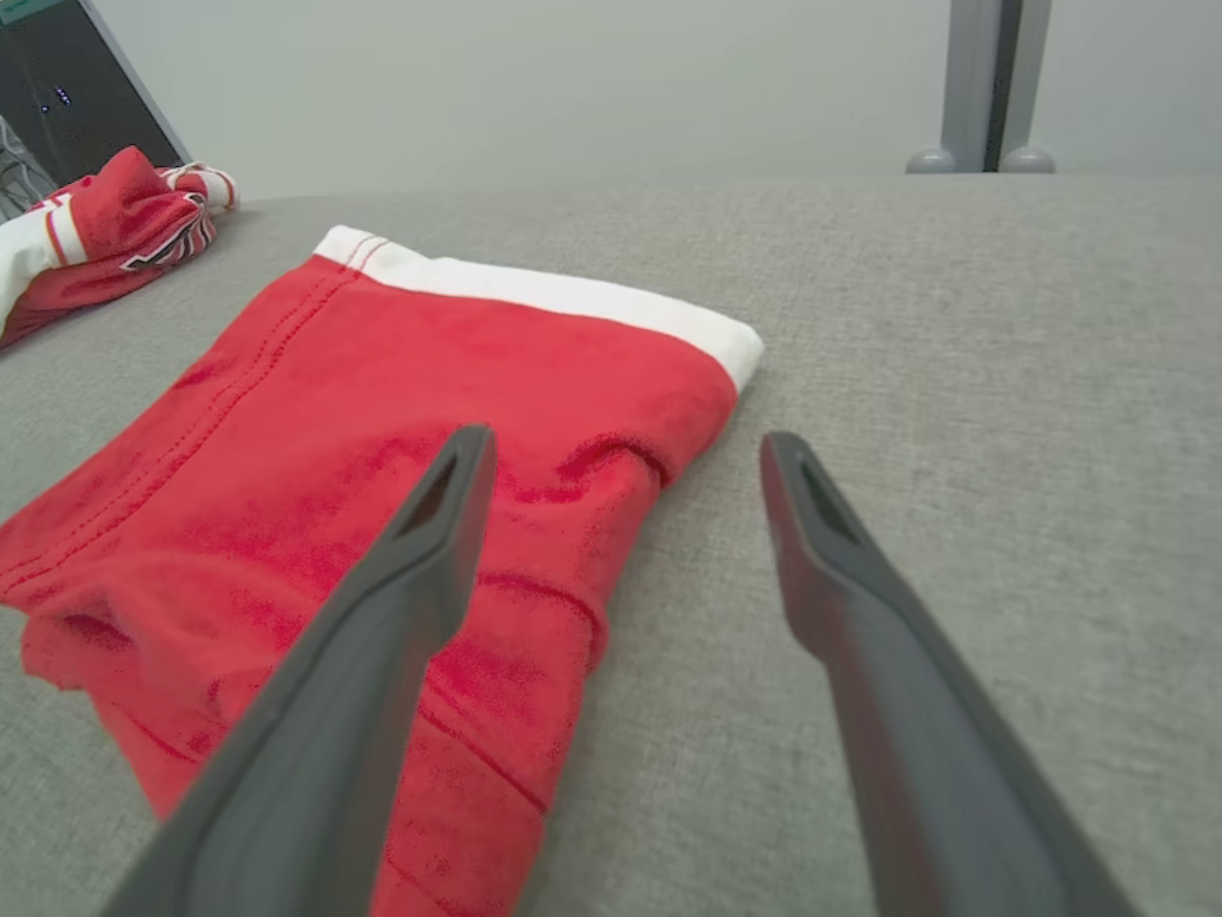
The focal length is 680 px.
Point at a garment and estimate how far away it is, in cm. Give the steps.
Pixel: (119, 227)
Edge pixels: (39, 204), (98, 302)
Size in pixels = sqrt((98 - 39)^2 + (302 - 204)^2) = 114 px
Actual size: about 5.8 cm
Distance from the camera = focal length * actual size / size in pixels = 680 * 5.8 / 114 = 34.6 cm
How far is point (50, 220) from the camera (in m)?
0.346
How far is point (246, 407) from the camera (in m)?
0.184
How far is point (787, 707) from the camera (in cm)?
13.3
